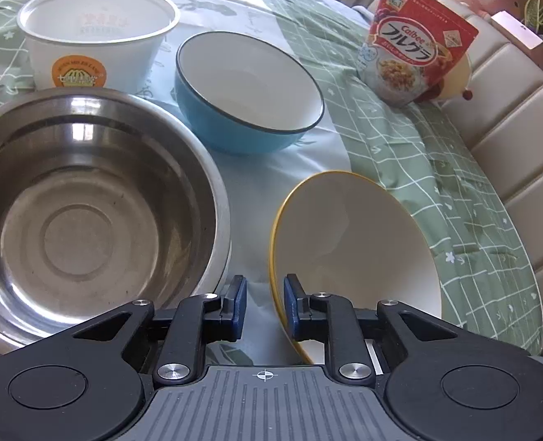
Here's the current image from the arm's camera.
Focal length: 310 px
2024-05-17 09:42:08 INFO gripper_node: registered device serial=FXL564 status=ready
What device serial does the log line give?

FXL564

Which of the two, the round stainless steel bowl @ column 69, row 216 or point column 424, row 106, is further from the camera?

Point column 424, row 106.

What's the depth of point column 311, row 102 in this frame?

I'd say 0.273m.

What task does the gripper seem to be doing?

It seems to be picking up or placing a white bowl with a yellow rim.

Give me the difference in range between the spot @ column 519, row 113 and point column 278, row 106, the first being farther.

The spot @ column 519, row 113 is farther by 0.286m.

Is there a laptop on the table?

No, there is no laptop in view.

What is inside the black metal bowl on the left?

The bowl is silver, and it looks empty.

What distance separates the orange round label @ column 79, row 72 from the camera?

About 0.174m from the camera.

